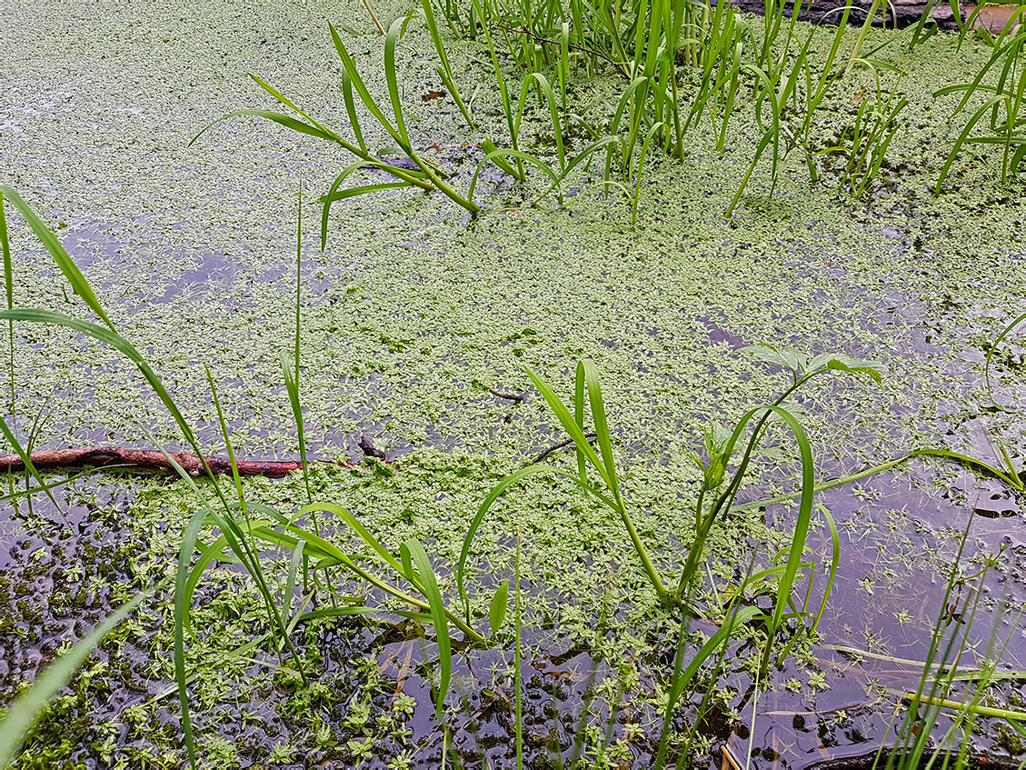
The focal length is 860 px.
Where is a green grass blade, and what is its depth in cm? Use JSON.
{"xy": [435, 618], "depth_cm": 41.5}
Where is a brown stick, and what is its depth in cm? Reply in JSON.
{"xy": [558, 447], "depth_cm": 58.4}
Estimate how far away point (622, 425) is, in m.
0.602
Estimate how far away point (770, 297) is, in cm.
70.2
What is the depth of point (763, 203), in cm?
81.4
